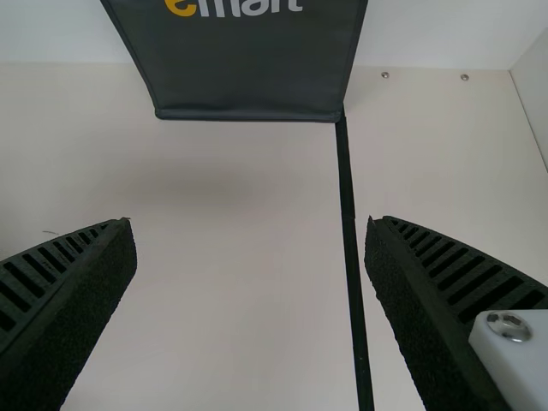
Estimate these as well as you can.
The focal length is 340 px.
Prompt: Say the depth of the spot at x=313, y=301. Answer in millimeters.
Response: 419

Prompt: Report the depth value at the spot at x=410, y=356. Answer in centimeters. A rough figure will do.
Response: 8

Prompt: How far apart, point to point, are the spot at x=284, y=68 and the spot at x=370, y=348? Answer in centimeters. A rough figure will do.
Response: 37

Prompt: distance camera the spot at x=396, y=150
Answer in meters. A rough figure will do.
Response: 0.52

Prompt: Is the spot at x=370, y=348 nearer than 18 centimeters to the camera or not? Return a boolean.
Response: false

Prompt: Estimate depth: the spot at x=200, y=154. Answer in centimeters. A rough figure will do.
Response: 51

